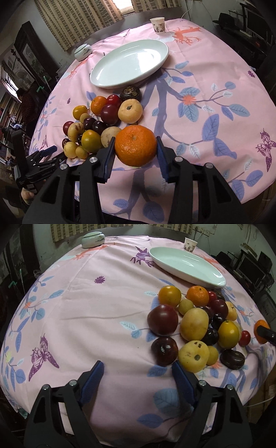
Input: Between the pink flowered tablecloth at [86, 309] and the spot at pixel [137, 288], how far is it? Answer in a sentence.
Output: The estimated distance from the pink flowered tablecloth at [86, 309] to the spot at pixel [137, 288] is 102 mm.
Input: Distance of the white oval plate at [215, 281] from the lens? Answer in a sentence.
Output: In camera coordinates, the white oval plate at [215, 281] has a depth of 238 mm.
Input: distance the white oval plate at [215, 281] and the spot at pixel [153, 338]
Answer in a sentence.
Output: The distance from the white oval plate at [215, 281] to the spot at pixel [153, 338] is 300 mm.
